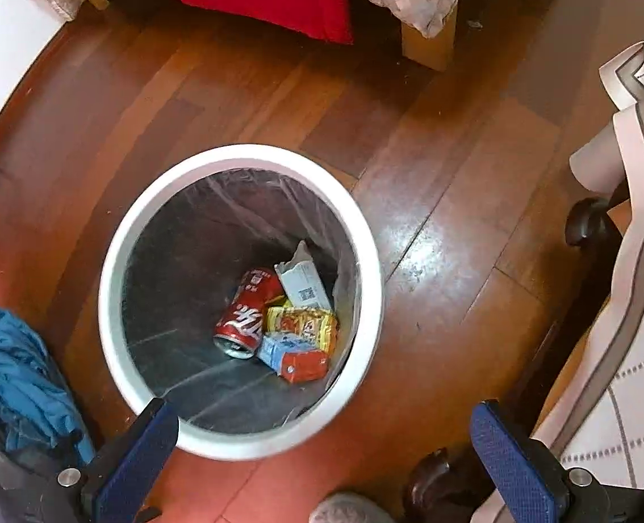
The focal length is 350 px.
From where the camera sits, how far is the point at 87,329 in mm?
597

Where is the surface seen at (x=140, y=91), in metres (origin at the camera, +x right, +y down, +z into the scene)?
(-0.438, -0.429, 0.704)

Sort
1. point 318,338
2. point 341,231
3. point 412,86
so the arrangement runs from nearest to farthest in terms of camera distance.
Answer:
1. point 341,231
2. point 318,338
3. point 412,86

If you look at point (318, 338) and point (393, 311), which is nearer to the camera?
point (318, 338)

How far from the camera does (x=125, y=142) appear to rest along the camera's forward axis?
26.55 inches

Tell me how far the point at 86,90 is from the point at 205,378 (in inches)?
38.43

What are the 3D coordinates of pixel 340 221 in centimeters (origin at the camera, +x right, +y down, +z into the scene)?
(1.3, -2.8, 24.4)

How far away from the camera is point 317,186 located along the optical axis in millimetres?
246

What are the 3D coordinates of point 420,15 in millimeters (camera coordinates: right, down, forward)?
(122, -319, 353)

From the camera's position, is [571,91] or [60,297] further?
[60,297]

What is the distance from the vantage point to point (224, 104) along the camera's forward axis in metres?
0.627

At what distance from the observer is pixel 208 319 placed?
0.409 meters

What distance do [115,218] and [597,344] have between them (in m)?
0.783

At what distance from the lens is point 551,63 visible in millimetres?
509

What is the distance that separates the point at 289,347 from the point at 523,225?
383 mm

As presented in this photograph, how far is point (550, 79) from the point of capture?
503 mm

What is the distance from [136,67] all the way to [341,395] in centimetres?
95.2

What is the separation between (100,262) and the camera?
61.9 centimetres

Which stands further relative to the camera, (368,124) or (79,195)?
(79,195)

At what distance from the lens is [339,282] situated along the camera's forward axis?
38.4cm

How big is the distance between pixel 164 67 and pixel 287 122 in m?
0.418

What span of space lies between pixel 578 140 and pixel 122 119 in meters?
0.954

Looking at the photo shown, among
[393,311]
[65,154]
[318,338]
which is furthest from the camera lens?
[65,154]
